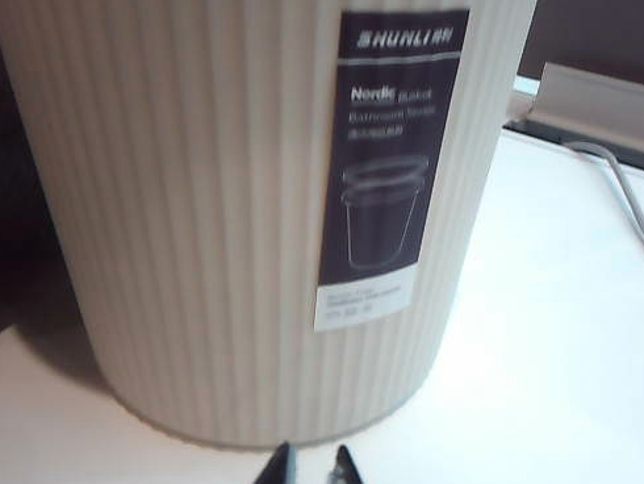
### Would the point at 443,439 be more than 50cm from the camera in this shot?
No

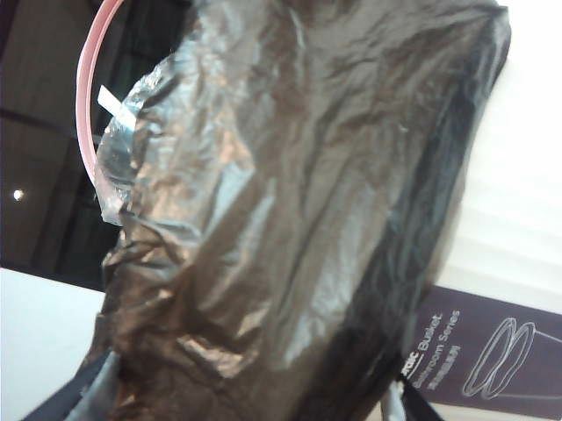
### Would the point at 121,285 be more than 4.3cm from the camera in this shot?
Yes

